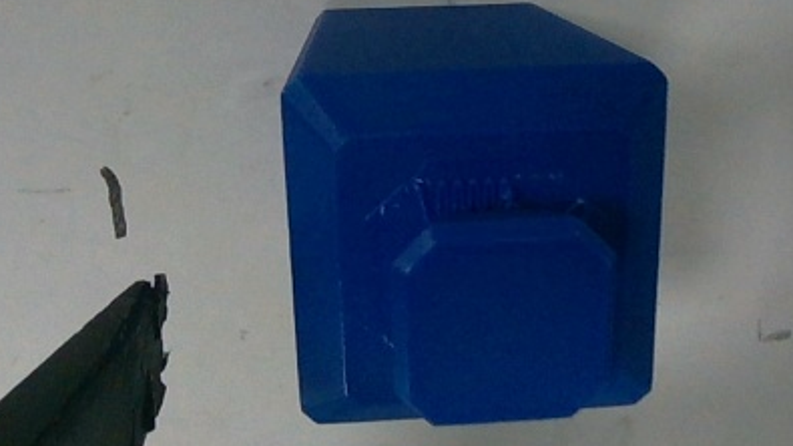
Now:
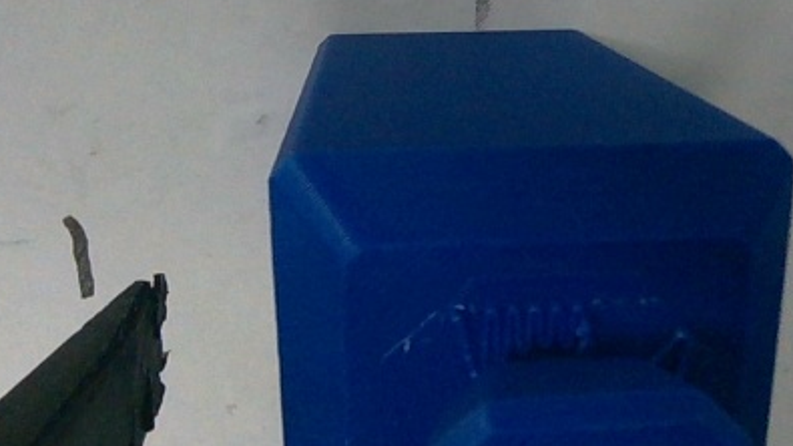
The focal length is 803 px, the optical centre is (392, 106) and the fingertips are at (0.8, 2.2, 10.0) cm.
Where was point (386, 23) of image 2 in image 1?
out of view
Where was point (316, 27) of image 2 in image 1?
[312, 4]
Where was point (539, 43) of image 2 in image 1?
[498, 11]
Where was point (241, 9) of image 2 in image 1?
out of view
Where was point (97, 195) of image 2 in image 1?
[129, 149]
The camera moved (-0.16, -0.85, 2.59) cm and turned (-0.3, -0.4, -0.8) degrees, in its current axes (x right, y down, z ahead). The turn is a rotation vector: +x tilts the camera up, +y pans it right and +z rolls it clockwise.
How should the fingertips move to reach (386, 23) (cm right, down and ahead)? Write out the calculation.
Match in image 1: out of view, so can't triangulate
Estimated depth ≈ 13.8 cm
Right of the camera = (x − centre x) × depth ÷ focal length = (386 − 392) × 13.8 ÷ 803 = -0.1 cm
Down from the camera = (y − centre y) × depth ÷ focal length = (23 − 106) × 13.8 ÷ 803 = -1.4 cm
From the fingertips = (right, down, depth) − fingertips = (-0.1, -1.4, 13.8) − (0.8, 2.2, 10.0) = (-0.9, -3.6, 3.8) cm
Is that point where the fingertips would close? no
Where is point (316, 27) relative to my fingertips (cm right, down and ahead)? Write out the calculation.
Match in image 1: (312, 4)
Lens distortion: small
Corrected for the turn = (312, 4) rotated by (0.3, 0.4, 0.8) degrees = (319, -1)
Parallax in y = -1 − 27 = -28 px
Pixels from centre = -1 − 106 = -107 px
Depth = (focal length × move down − pixels from centre × move ahead) ÷ parallax = (803 × (-0.85) − (-107) × 2.59) ÷ (-28) = (-682.55 − (-277.13)) ÷ (-28) = -405.42 ÷ (-28) = 14.5 cm
Right of the camera = (x − centre x) × depth ÷ focal length = (316 − 392) × 14.5 ÷ 803 = -1.4 cm
Down from the camera = (y − centre y) × depth ÷ focal length = (27 − 106) × 14.5 ÷ 803 = -1.4 cm
From the fingertips = (right, down, depth) − fingertips = (-1.4, -1.4, 14.5) − (0.8, 2.2, 10.0) = (-2.2, -3.6, 4.5) cm
Is that point where the fingertips would close? no
